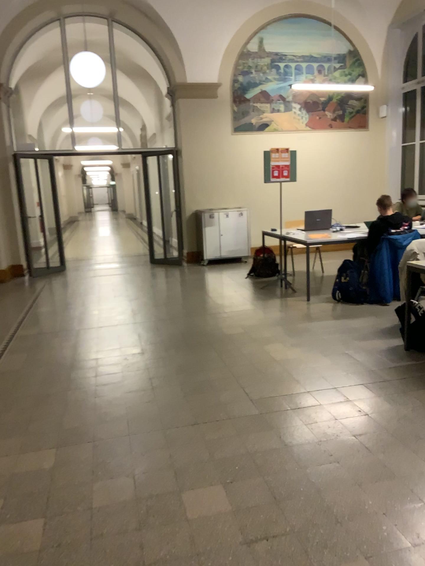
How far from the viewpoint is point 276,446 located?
2.51 meters

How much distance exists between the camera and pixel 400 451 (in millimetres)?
2400

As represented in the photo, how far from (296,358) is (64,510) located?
7.13 ft

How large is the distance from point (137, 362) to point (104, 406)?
2.55 feet

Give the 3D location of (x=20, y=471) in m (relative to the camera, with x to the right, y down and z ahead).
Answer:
(-0.98, 0.99, 2.43)

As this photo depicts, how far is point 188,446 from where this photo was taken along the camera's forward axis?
2561 mm

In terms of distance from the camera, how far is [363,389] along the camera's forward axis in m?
3.15

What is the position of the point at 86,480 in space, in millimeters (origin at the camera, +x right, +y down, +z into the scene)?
(-611, 992, 2316)

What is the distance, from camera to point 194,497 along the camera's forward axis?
2137mm

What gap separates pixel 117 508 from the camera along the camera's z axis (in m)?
2.09

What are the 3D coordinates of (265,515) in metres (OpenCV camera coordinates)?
(0.23, 1.00, 2.00)

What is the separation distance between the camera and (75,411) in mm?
3047

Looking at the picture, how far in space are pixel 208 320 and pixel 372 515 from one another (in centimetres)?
303

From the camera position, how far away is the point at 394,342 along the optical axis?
158 inches

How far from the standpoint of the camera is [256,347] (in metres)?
4.07

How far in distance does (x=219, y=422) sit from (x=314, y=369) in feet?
3.42

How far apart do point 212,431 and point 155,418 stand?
0.40 m
